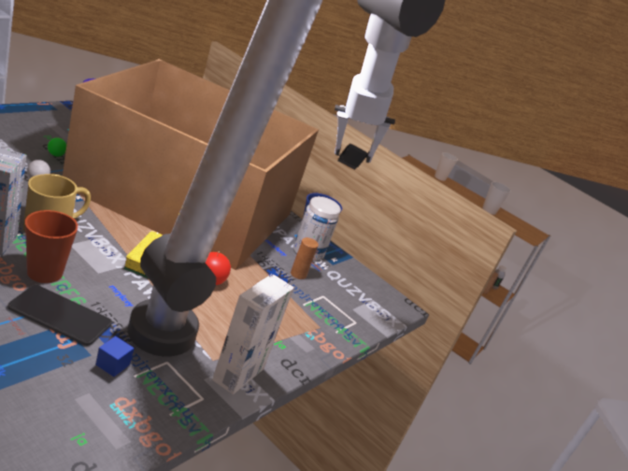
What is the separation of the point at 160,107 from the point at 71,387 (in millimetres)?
797

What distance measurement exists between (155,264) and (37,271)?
9.04 inches

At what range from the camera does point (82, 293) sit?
110.6cm

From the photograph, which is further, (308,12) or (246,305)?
(246,305)

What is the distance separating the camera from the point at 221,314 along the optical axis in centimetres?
117.1

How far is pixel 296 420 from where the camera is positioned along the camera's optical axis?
2.046 m

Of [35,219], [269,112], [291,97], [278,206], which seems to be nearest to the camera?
[269,112]

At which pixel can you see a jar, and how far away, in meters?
[319,224], 1.363 meters

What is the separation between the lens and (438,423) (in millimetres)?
2463

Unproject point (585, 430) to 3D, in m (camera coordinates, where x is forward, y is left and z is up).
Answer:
(2.125, -0.866, -0.621)

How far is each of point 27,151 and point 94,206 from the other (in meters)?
0.234

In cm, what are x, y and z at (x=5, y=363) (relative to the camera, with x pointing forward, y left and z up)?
(93.6, 43.0, -17.8)

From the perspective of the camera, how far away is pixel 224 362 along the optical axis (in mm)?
1006

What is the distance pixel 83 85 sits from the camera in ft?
4.148

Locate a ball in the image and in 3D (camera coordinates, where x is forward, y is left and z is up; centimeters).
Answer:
(37, 168), at (131.8, 54.2, 13.1)

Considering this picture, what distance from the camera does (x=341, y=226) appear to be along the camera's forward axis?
178.0cm

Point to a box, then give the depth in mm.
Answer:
(251, 333), 960 mm

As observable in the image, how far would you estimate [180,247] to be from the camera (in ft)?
3.182

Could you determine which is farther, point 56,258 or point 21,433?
point 56,258

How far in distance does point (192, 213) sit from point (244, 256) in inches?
14.70
